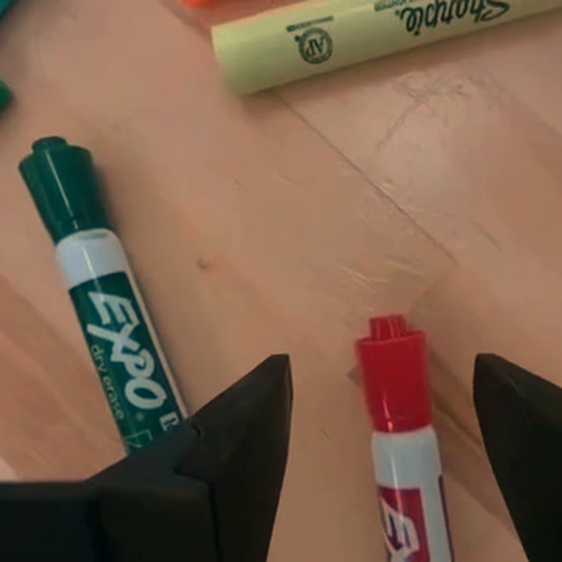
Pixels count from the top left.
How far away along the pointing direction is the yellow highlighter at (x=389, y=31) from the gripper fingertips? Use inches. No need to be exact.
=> 2
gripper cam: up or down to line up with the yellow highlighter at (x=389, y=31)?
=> up
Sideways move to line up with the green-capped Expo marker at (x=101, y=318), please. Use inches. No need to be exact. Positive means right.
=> -3
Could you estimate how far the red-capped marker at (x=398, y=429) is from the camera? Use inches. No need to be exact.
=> 5
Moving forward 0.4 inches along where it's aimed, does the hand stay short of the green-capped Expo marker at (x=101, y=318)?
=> Yes.
